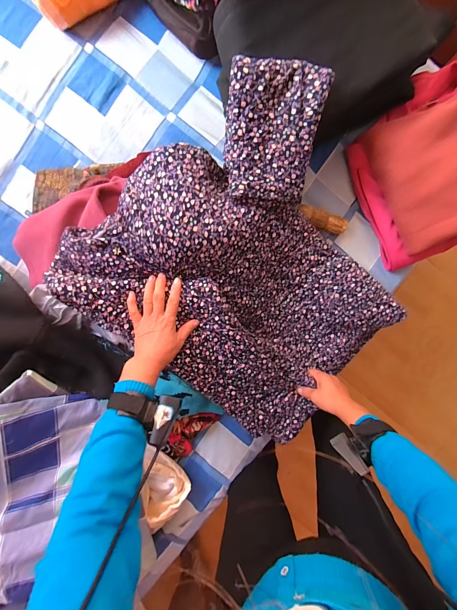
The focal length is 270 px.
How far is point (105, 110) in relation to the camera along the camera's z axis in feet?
1.946

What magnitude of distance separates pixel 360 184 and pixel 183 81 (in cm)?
45.8

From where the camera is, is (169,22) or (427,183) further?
(169,22)

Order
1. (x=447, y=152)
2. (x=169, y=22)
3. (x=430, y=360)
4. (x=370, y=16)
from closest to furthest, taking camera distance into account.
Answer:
(x=370, y=16)
(x=447, y=152)
(x=169, y=22)
(x=430, y=360)

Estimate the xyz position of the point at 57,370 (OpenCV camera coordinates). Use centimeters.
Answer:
(-32.6, 12.6, 50.8)

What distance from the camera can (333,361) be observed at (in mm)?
610

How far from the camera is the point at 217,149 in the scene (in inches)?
23.93

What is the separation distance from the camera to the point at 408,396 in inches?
45.01

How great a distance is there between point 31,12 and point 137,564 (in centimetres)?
101.3

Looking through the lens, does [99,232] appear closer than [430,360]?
Yes

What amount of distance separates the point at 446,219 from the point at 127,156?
0.678m

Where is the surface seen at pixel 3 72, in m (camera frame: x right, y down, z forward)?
(-0.495, -0.510, 0.585)

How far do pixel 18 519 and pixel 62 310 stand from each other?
0.368m

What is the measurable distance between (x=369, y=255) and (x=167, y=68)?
62.3 centimetres

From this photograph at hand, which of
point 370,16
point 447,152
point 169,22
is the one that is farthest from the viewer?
point 169,22

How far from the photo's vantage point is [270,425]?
580 mm

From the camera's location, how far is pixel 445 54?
974 mm

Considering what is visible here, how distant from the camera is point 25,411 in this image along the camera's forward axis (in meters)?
0.463

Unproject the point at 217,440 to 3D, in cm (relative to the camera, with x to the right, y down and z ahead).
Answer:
(-2.6, 32.4, 63.8)

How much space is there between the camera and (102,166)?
0.582 metres

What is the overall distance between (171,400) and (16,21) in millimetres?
866

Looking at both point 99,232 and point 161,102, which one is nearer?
point 99,232

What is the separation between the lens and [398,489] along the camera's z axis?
362 millimetres
